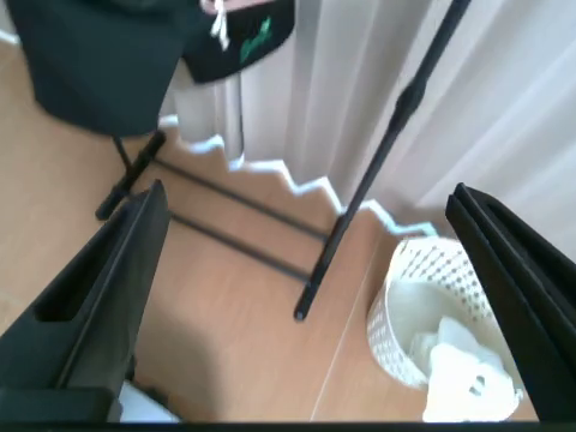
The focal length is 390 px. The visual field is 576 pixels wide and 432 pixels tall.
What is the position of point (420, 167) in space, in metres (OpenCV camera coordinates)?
(0.383, -0.140, 1.127)

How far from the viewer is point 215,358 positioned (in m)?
1.17

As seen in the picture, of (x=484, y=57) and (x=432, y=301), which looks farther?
(x=432, y=301)

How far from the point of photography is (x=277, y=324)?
4.019 feet

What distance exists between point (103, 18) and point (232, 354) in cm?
95.8

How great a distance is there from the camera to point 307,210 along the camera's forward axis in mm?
1419

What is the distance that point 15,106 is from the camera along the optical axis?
1.50 meters

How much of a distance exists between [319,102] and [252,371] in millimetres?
806

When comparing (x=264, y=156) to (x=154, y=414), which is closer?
(x=154, y=414)

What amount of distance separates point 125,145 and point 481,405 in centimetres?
140.9

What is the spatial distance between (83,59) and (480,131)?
2.673 feet

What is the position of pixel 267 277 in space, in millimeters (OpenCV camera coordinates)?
(-73, 208, 1290)

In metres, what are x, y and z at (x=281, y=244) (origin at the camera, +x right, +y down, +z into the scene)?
(-0.026, 0.100, 1.349)

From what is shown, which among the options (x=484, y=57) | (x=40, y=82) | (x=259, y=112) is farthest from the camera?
(x=259, y=112)

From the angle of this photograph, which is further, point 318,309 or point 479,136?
point 318,309

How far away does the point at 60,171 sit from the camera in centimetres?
139.7

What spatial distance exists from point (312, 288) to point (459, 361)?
492 mm

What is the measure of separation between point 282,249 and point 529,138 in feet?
2.60

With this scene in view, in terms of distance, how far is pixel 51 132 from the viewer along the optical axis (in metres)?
1.46

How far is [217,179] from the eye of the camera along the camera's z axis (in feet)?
4.73

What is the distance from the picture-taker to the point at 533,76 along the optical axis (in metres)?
0.72

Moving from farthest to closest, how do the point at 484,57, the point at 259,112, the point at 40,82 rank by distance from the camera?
the point at 259,112, the point at 484,57, the point at 40,82

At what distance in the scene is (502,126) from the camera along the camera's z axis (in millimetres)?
858
